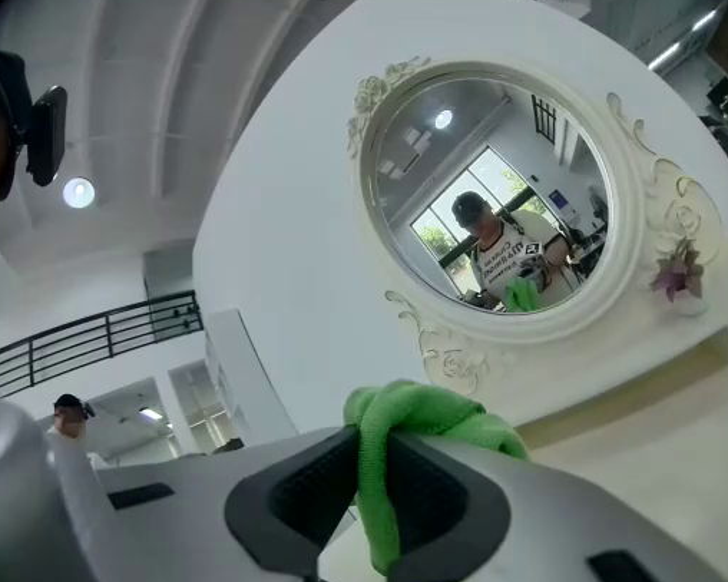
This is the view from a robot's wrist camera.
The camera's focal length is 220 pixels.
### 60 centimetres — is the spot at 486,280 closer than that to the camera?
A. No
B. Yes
B.

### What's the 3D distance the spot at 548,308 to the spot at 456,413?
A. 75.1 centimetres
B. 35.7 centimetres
B.

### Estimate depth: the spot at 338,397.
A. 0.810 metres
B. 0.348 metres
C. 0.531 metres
A.

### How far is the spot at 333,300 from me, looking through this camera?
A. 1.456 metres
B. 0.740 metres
B.

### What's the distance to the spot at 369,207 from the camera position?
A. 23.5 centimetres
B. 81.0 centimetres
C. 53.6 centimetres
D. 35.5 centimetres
C.

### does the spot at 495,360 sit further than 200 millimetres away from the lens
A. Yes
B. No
A.

